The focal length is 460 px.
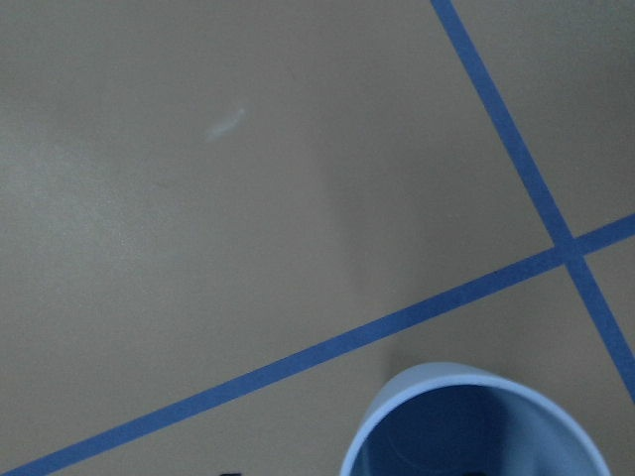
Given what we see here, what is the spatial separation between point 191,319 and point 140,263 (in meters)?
0.046

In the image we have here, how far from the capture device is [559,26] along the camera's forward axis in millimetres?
254

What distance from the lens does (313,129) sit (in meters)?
0.266

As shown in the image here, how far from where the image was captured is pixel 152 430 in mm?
258

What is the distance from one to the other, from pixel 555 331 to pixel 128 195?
0.819ft

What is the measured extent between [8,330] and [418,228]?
0.822 feet

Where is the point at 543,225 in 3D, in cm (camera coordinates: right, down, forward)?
(11.8, -0.8, 24.2)

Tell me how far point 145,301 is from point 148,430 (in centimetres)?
7.2

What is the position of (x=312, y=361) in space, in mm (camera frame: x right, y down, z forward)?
(-3, 66, 251)

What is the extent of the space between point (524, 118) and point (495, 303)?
0.334 ft

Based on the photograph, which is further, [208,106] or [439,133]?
[208,106]

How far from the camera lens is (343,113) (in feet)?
0.868

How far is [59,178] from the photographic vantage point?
0.936ft

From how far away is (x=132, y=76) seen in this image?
28.7cm

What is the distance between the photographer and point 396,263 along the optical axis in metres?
0.251

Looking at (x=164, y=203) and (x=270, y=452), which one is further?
(x=164, y=203)

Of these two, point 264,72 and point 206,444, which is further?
point 264,72

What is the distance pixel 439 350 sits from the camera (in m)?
0.242

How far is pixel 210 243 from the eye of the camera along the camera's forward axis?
0.267m

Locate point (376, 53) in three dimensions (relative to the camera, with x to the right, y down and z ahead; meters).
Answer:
(0.034, -0.108, 0.266)

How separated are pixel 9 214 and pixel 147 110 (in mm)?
109
